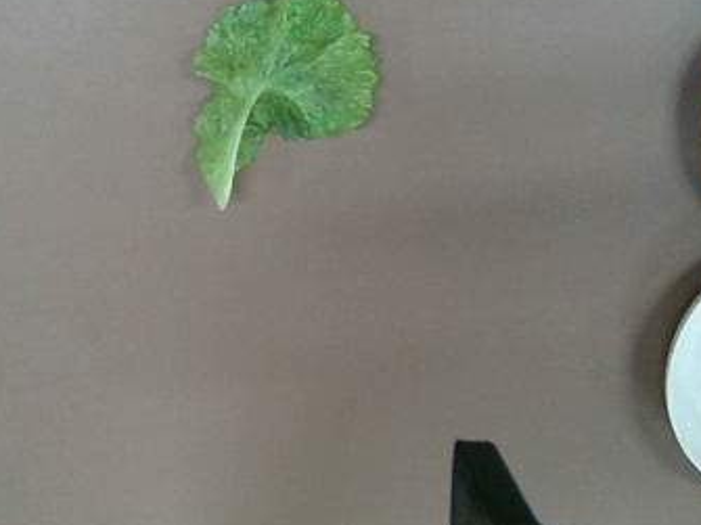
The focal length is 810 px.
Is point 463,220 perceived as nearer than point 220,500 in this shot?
Yes

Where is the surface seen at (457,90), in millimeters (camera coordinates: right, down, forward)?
(80, -130, 614)

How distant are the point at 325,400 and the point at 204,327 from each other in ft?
0.383

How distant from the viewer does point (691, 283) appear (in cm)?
68.6

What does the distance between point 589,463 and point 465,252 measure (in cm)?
21.7

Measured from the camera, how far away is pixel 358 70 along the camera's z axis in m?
0.583

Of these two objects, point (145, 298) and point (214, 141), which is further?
point (145, 298)

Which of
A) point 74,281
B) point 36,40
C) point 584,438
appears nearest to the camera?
point 36,40

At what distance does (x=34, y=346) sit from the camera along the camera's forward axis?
0.629 m

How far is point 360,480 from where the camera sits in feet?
2.296

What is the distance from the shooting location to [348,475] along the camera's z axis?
0.697 meters

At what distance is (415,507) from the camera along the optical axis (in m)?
0.713

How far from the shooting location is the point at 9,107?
573mm

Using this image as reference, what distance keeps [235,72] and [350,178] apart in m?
0.121

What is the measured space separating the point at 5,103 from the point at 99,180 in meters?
0.090

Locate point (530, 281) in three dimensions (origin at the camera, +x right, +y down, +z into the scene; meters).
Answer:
(0.141, 0.013, 0.667)

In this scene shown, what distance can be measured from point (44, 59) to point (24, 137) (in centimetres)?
6.1

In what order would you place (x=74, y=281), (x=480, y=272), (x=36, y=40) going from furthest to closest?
(x=480, y=272) > (x=74, y=281) > (x=36, y=40)

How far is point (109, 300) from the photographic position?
0.627 metres

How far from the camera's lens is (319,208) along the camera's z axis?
2.057ft

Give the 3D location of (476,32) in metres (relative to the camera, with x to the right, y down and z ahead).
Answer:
(0.093, -0.172, 0.603)

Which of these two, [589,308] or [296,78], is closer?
[296,78]

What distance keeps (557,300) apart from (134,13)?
1.307 ft
